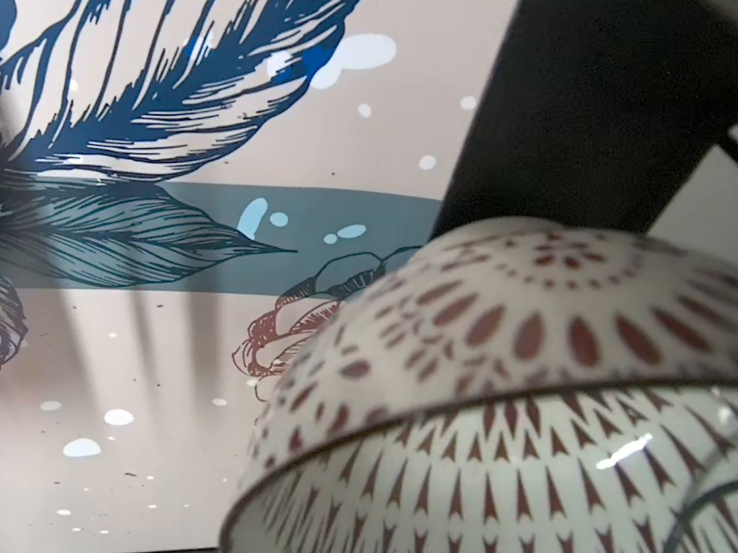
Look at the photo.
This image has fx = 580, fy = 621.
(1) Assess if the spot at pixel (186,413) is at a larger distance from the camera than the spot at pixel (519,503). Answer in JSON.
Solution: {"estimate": true}
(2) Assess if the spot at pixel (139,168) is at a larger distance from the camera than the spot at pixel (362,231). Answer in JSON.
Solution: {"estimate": false}
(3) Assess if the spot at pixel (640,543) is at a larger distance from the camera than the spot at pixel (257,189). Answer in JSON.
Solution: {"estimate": false}
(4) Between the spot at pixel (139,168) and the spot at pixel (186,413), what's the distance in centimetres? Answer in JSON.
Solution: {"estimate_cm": 23.7}
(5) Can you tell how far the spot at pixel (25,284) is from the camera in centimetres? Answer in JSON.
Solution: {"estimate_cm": 32.3}
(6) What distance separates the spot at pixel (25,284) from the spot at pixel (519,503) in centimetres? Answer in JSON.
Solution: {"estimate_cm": 30.0}
